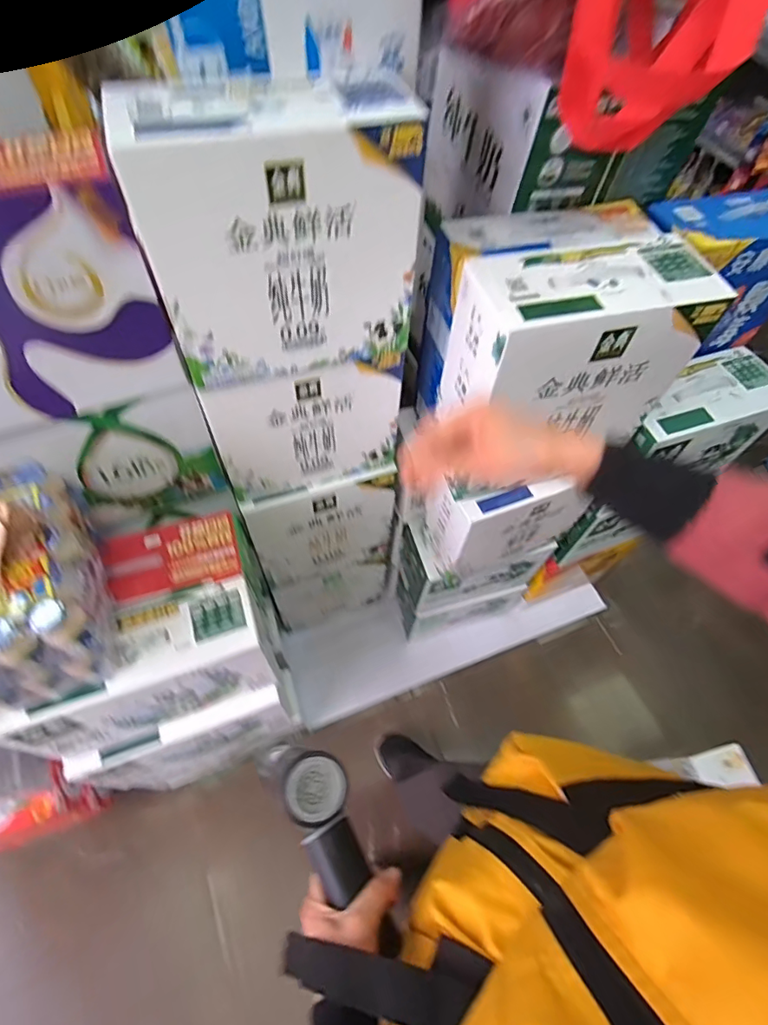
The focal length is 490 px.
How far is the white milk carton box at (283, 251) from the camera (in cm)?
52.1
